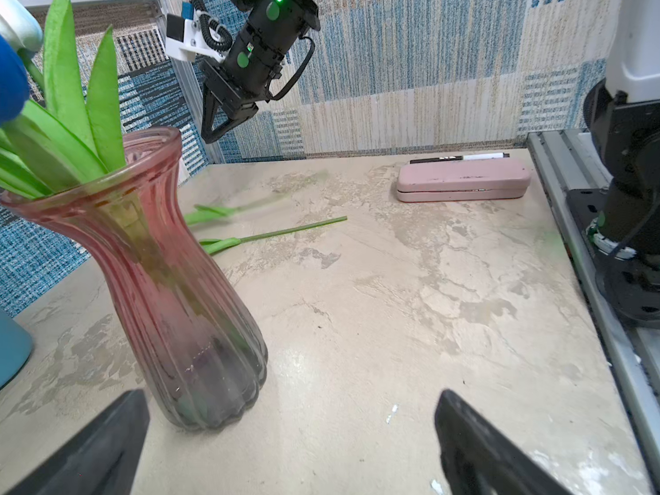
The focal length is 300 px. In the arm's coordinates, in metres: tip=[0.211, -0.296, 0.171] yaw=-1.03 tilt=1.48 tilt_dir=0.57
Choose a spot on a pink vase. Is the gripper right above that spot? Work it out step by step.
Pink vase: at (187, 321)
Going straight down, the gripper lands: below the image
Offset right in the image ≈ -0.082 m
Offset up in the image ≈ 0.094 m
Image right, in the arm's axes = (cos(yaw), sin(yaw)) = (cos(-1.03), sin(-1.03)) = (0.515, -0.857)
Image up, in the arm's axes = (-sin(yaw), cos(yaw)) = (0.857, 0.515)
Move = offset right × image right + offset up × image up = -0.082 × (0.515, -0.857) + 0.094 × (0.857, 0.515) = (0.038, 0.119) m
Goal = tip + move = (0.211, -0.296) + (0.038, 0.119) = (0.249, -0.177) m
Distance to move = √(0.038² + 0.119²) = 0.125 m
Lined up (within 0.02 m)? 0.125 ≥ 0.02, so no
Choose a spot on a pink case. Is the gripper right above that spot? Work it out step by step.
Pink case: at (495, 177)
Going straight down, the gripper lands: below the image
Offset right in the image ≈ 0.262 m
Offset up in the image ≈ 0.327 m
Image right, in the arm's axes = (cos(yaw), sin(yaw)) = (cos(-1.03), sin(-1.03)) = (0.515, -0.857)
Image up, in the arm's axes = (-sin(yaw), cos(yaw)) = (0.857, 0.515)
Move = offset right × image right + offset up × image up = 0.262 × (0.515, -0.857) + 0.327 × (0.857, 0.515) = (0.415, -0.056) m
Goal = tip + move = (0.211, -0.296) + (0.415, -0.056) = (0.626, -0.352) m
Distance to move = √(0.415² + (-0.056)²) = 0.419 m
Lined up (within 0.02 m)? 0.419 ≥ 0.02, so no
